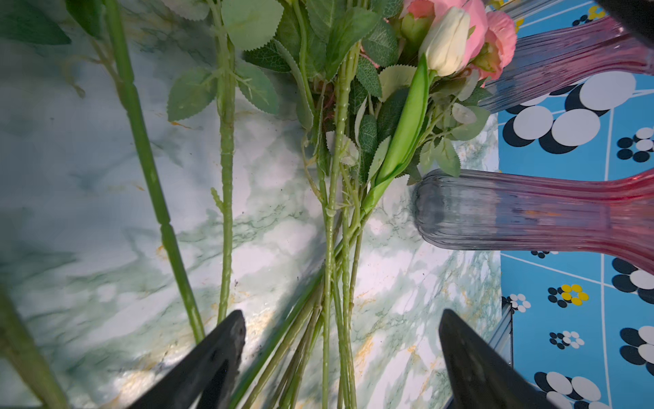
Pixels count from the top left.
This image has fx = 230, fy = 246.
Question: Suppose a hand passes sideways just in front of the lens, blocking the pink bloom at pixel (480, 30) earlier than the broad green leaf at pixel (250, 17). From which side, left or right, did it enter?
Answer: right

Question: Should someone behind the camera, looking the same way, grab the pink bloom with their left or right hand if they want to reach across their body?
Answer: left

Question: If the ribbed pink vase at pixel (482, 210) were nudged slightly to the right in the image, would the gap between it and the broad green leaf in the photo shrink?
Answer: no

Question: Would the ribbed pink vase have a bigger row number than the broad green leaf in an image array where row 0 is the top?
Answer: yes

